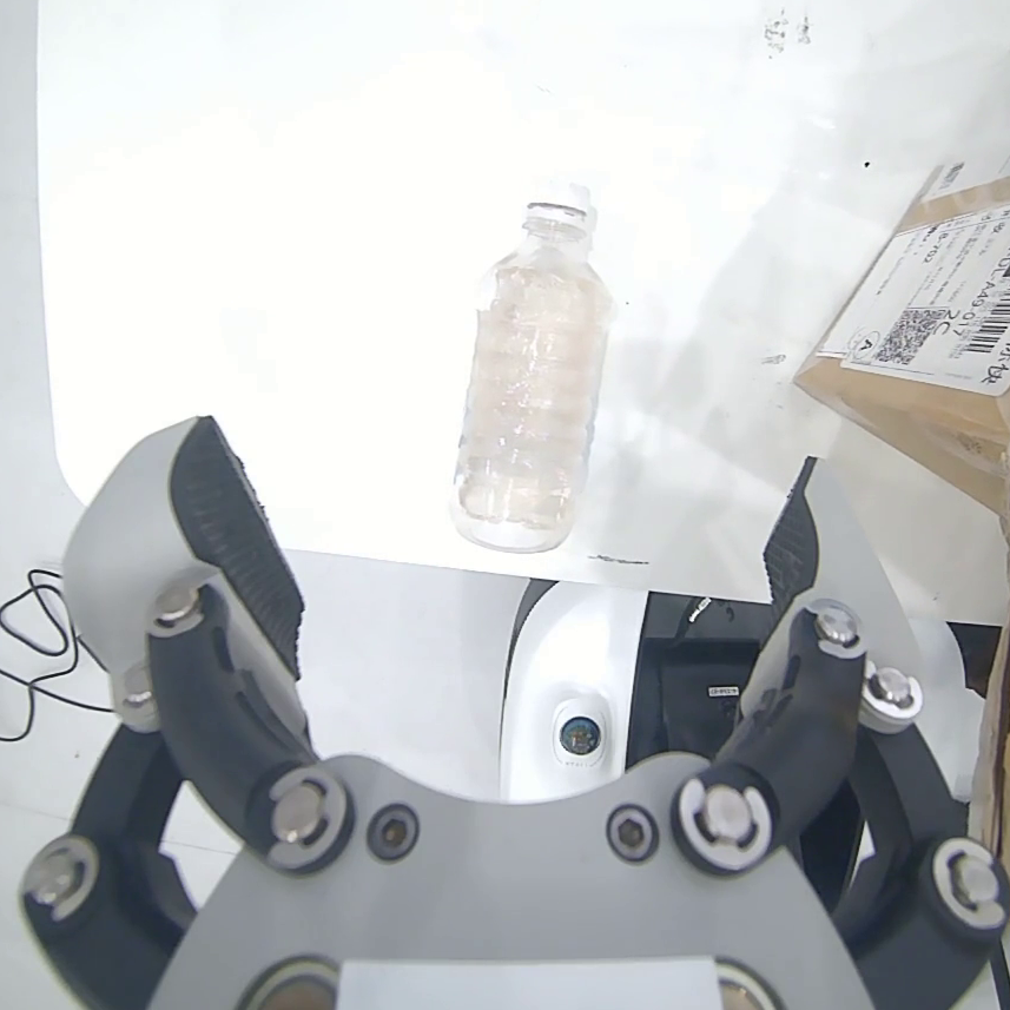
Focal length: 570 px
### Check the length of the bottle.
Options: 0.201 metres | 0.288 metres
0.201 metres

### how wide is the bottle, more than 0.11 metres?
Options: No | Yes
No

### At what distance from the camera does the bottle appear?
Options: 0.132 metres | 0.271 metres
0.271 metres

